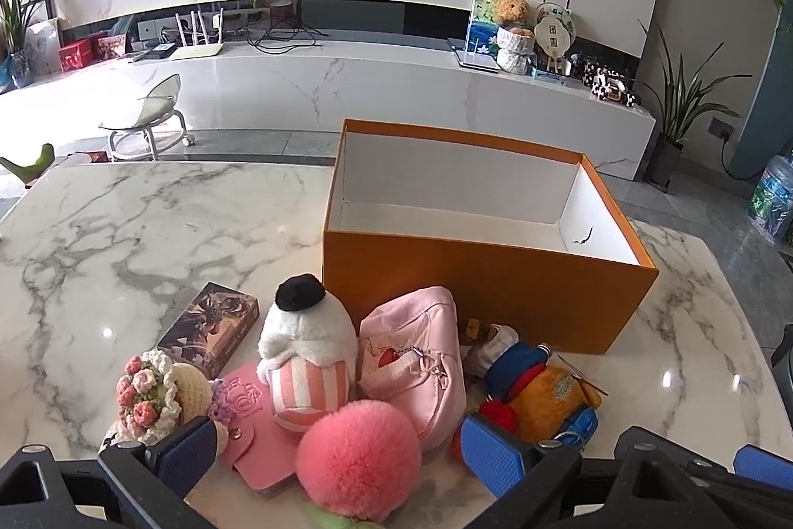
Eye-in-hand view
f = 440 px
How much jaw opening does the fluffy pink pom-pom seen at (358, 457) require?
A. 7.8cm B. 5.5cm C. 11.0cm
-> A
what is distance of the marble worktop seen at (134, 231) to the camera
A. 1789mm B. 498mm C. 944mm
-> B
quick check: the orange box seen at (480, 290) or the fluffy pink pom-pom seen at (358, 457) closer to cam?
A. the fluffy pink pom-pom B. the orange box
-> A
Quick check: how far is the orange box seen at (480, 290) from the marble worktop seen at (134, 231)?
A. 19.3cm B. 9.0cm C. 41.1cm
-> C
